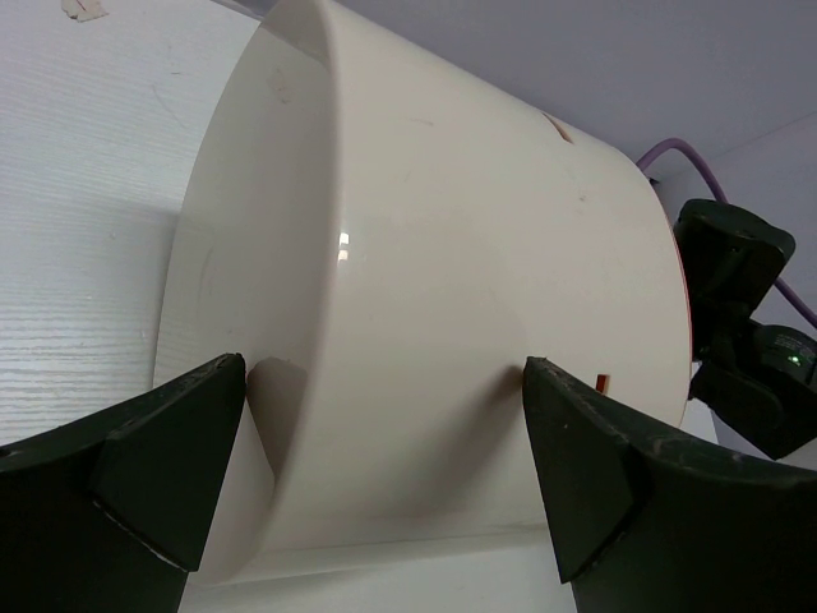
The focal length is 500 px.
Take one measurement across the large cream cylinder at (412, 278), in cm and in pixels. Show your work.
Physical size ≈ 17.4 cm
Edges: (378, 27), (449, 550)
Size in pixels = √((449 − 378)² + (550 − 27)²) = 528 px
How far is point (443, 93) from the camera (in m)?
0.154
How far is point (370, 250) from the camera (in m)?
0.122
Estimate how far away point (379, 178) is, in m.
0.127
